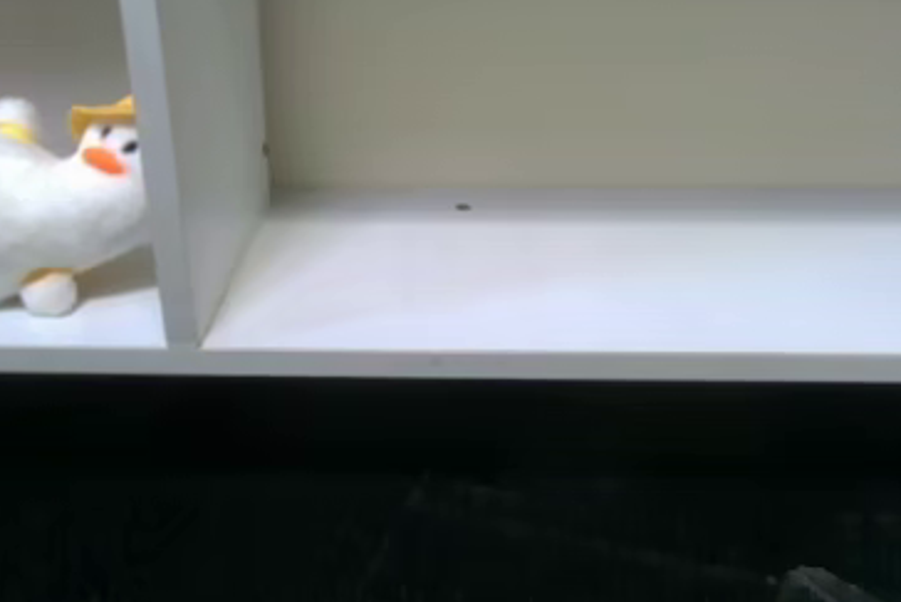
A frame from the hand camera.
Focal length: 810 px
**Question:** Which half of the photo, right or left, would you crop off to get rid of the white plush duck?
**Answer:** Left.

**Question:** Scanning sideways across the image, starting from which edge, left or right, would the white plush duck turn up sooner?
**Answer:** Left.

